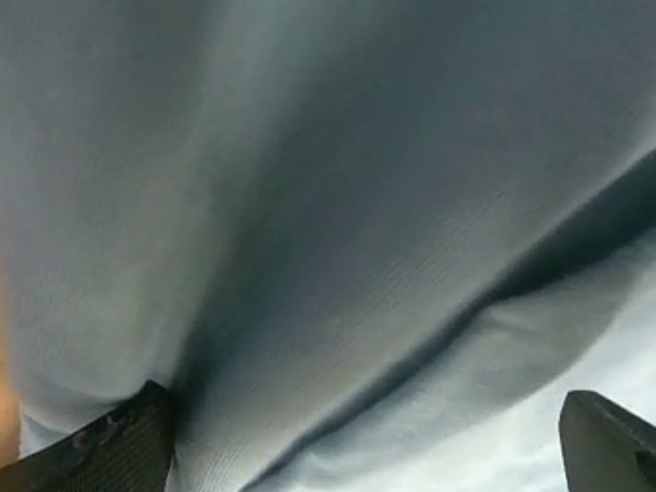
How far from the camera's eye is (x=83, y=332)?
0.12 meters

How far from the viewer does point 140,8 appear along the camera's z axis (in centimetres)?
7.4

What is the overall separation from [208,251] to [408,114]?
0.125ft

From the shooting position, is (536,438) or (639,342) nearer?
(639,342)

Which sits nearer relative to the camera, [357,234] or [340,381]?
[357,234]

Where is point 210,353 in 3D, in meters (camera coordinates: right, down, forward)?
(-0.021, 0.019, 0.131)

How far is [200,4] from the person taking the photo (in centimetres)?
7.6

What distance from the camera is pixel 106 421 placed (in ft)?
0.39

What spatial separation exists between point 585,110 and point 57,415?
10.5 centimetres

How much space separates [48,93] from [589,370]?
0.12 metres

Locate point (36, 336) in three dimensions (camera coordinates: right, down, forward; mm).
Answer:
(-45, 14, 117)

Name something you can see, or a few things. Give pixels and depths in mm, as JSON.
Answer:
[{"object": "teal cloth", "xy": [406, 189], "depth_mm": 100}]

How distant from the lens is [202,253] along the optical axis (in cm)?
11.2

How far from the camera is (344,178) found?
99mm

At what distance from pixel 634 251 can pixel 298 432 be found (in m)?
0.07

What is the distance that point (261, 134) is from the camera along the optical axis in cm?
9.3

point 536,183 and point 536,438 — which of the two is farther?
point 536,438

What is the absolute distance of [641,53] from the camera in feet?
0.28
